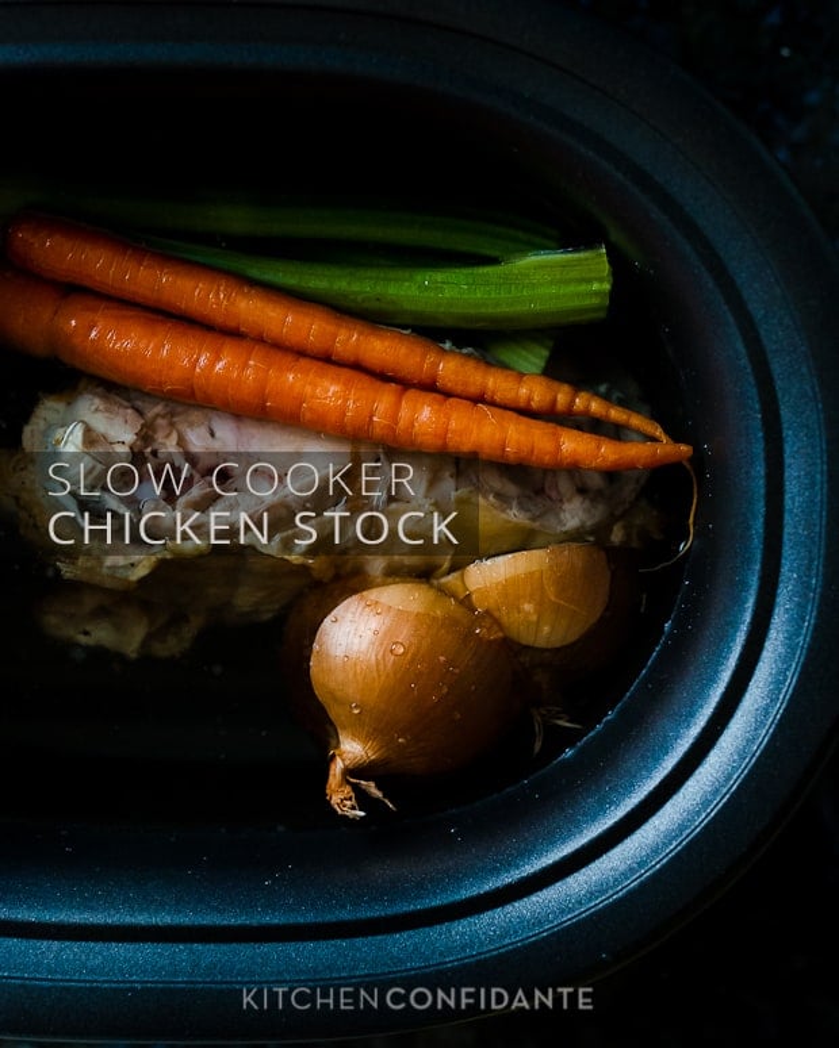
Relative to the camera, the onion at pixel (407, 686) sits at a depth of 48.1 centimeters.
The camera is separated from the green celery stalk at pixel (435, 287) by 49.4 centimeters.
The distance between the lens and the surface at (414, 726) is 48.4 centimeters.
The estimated depth of the surface at (533, 422) from the camera is 48.7 centimeters.
The camera sees the surface at (341, 306) at a depth of 49.9 centimeters.
Seen from the camera, the surface at (127, 372) lies at a depth of 49.0 centimeters.
The Euclidean distance from the green celery stalk at pixel (435, 287) to the onion at pixel (407, 686) measures 12.2 centimeters.
